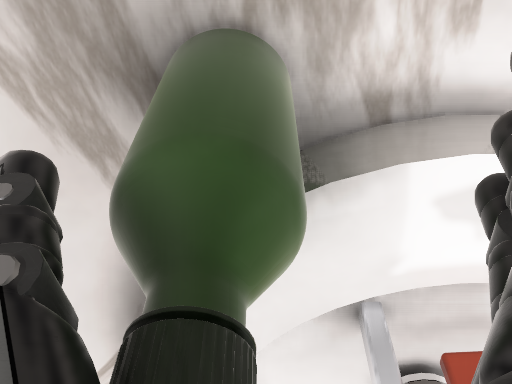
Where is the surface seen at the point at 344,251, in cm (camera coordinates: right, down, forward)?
(4.6, 3.1, 23.0)

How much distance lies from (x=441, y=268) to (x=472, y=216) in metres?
0.033

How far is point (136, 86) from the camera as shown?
239 millimetres

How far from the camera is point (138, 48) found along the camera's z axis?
0.742 feet

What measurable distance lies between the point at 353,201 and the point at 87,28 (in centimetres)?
16.0

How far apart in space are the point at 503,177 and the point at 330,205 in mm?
98

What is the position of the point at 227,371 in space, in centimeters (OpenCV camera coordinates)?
(-0.6, 3.8, 9.4)

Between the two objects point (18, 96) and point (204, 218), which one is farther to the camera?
point (18, 96)

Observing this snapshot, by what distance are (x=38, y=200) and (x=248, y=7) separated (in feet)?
0.472

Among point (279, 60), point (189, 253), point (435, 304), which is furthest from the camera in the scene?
point (435, 304)

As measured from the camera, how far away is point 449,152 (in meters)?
0.216

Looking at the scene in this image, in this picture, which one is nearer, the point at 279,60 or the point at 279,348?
the point at 279,60

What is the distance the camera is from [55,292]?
9.5 cm

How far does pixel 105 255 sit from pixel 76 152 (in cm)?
8.8

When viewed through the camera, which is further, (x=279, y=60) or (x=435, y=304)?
(x=435, y=304)

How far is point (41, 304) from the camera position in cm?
8.6

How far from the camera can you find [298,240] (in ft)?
0.474

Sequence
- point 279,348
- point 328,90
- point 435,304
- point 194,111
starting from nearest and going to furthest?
point 194,111, point 328,90, point 435,304, point 279,348

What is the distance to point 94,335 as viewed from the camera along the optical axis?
37.7 cm

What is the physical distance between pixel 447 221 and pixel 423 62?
8.3 centimetres

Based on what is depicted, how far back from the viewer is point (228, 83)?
163 mm

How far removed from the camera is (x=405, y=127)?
0.241 metres

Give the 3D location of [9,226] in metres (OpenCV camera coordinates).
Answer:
(-0.058, 0.008, 0.103)
